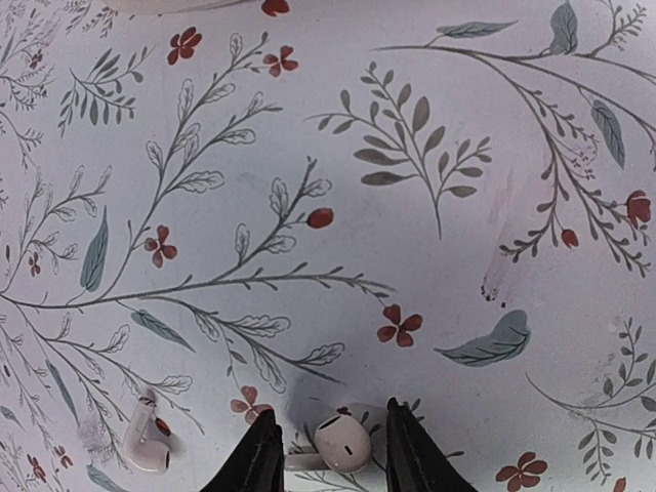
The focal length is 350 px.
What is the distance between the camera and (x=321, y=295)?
0.101 meters

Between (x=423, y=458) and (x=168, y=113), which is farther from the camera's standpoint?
(x=168, y=113)

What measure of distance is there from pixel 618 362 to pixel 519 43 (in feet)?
0.357

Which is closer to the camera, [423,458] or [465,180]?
[423,458]

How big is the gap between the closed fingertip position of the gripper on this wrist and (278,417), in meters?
0.020

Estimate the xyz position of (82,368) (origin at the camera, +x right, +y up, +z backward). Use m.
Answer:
(-0.108, -0.055, -0.120)

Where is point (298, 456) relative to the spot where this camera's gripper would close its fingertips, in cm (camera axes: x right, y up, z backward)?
(-1.1, -1.7, -0.7)

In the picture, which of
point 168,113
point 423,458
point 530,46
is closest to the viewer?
point 423,458

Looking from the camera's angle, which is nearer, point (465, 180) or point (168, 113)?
point (465, 180)

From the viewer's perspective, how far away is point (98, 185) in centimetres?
12.0

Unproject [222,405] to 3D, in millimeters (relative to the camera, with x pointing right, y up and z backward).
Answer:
(-36, -54, -106)

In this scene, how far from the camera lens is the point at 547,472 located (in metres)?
0.083

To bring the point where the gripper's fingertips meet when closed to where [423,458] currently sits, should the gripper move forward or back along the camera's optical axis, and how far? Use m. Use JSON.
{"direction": "back", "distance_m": 0.029}

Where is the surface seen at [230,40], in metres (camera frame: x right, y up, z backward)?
(-0.037, 0.075, -0.111)

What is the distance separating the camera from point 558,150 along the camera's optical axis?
8.8 cm

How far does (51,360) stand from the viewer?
4.92 inches

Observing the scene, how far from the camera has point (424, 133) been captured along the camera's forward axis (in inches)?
3.80

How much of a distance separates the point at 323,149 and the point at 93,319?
4.43 inches

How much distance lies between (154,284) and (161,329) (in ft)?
0.053

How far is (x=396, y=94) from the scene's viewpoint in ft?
0.323

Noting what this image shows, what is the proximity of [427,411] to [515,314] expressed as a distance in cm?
3.8

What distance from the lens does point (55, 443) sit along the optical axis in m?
0.125

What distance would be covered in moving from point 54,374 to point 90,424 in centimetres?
3.1

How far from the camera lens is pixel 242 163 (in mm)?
107

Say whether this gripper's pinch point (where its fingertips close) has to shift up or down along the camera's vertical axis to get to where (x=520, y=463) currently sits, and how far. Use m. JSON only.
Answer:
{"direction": "down", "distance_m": 0.019}

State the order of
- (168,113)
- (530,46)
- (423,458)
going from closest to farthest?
(423,458) < (530,46) < (168,113)

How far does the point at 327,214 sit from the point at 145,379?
9.2 cm
